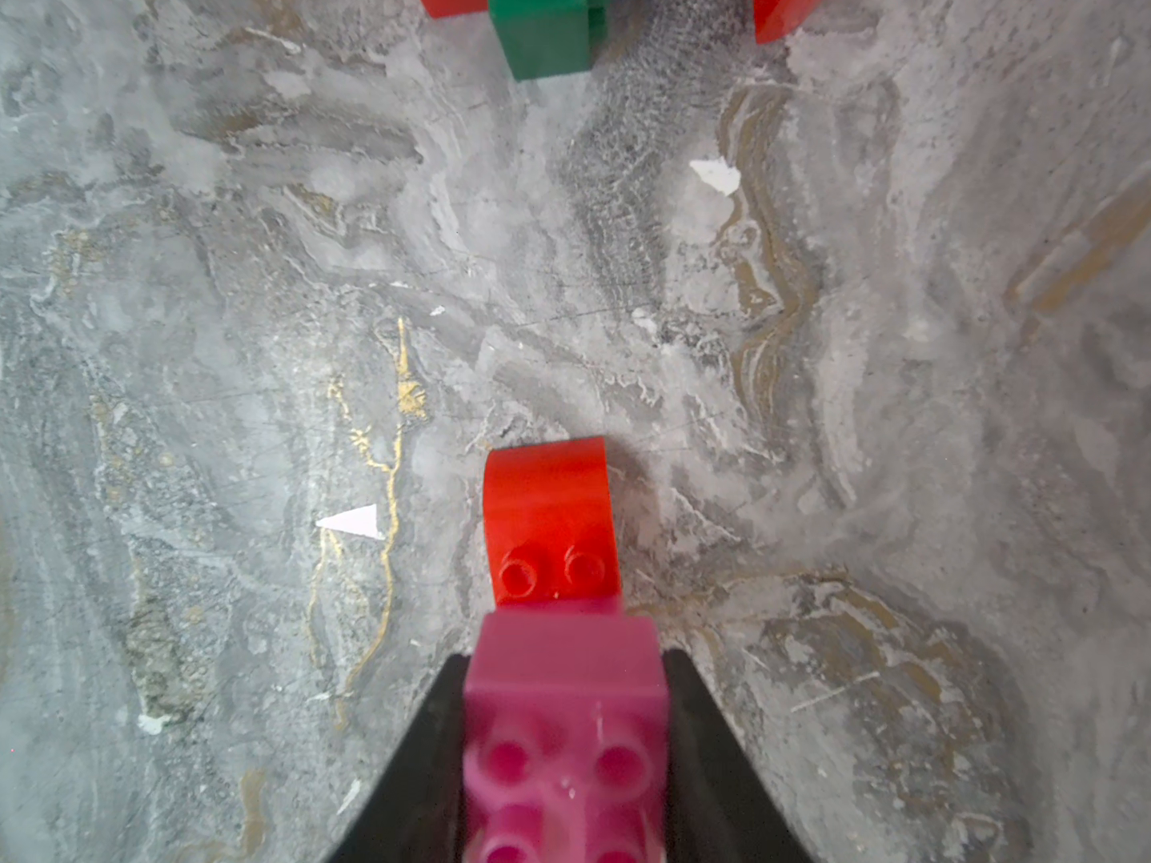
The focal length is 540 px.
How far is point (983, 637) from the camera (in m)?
0.147
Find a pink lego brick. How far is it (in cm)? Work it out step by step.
Position in the image: (565, 760)
Opposite edges: (465, 737), (665, 739)
Apparent span = sqrt((665 - 465)**2 + (739 - 737)**2) = 200 px
True span ~ 2.8 cm
Depth = focal length * true span / apparent span = 540 * 2.8 / 200 = 7.6 cm
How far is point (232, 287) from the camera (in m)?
0.147
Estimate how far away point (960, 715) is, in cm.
15.1
